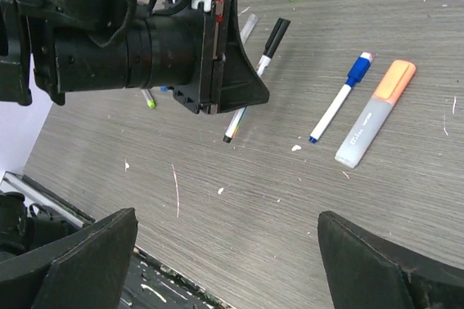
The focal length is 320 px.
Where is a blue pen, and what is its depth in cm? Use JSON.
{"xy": [362, 64], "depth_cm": 33.7}
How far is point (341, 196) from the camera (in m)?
0.324
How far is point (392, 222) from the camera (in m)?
0.293
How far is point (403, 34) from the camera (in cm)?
33.4
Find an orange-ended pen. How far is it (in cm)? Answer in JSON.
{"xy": [399, 74], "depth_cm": 30.9}
